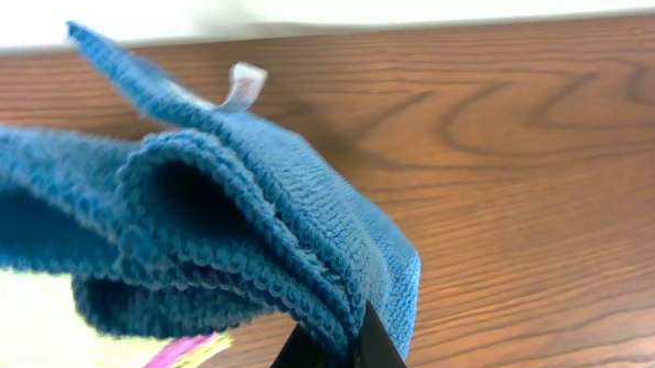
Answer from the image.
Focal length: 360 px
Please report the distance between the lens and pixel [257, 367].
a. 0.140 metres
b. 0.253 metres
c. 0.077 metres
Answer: b.
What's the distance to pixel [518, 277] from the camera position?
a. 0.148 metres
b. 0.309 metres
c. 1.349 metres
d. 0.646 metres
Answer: b.
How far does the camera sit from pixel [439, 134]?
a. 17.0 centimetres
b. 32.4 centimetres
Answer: b.
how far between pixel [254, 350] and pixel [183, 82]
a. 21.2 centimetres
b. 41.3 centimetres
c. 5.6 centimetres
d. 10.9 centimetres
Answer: a.
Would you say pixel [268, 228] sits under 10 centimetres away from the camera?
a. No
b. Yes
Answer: b.
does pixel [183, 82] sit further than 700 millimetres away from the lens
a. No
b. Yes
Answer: a.
